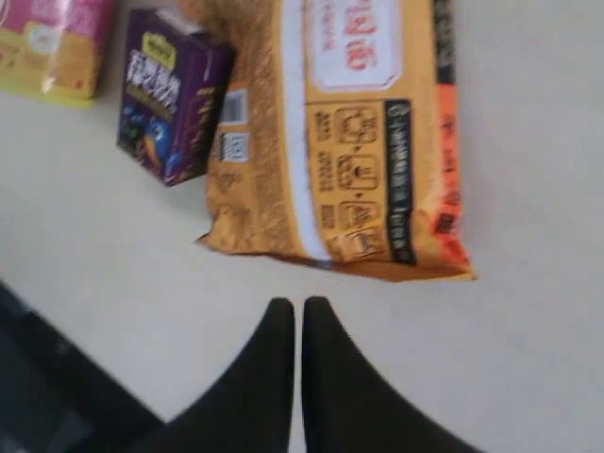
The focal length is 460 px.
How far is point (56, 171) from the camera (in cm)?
36.9
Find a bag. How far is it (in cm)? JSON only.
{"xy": [334, 170], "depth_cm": 20.8}
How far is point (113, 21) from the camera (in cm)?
30.9
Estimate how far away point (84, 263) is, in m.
0.365
